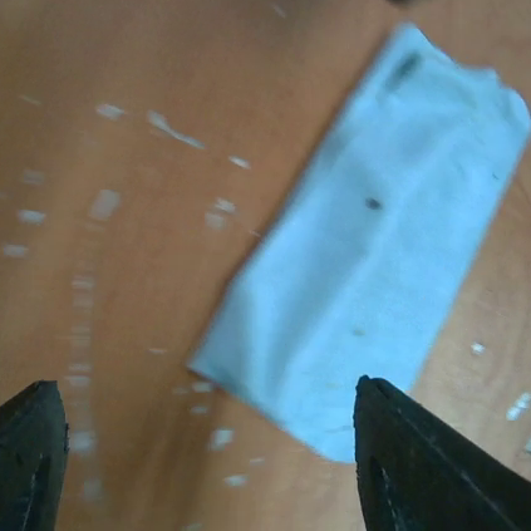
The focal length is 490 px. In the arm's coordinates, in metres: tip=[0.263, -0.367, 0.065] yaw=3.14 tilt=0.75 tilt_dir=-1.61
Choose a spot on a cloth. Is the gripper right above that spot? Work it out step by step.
Cloth: at (343, 295)
Going straight down, the gripper lands at: (202, 405)
Offset right in the picture ~ 0.045 m
Offset up in the picture ~ 0.032 m
Picture right, in the arm's axes = (cos(yaw), sin(yaw)) = (cos(3.14), sin(3.14)) = (-1.000, 0.002)
Picture up, in the arm's axes = (-sin(yaw), cos(yaw)) = (-0.002, -1.000)
Move = offset right * picture right + offset up * picture up = 0.045 * (-1.000, 0.002) + 0.032 * (-0.002, -1.000) = (-0.045, -0.032) m
Goal = tip + move = (0.263, -0.367) + (-0.045, -0.032) = (0.218, -0.399) m
Length of the move = sqrt((-0.045)**2 + (-0.032)**2) = 0.055 m
Lined up (within 0.02 m)? 0.055 >= 0.02, so no
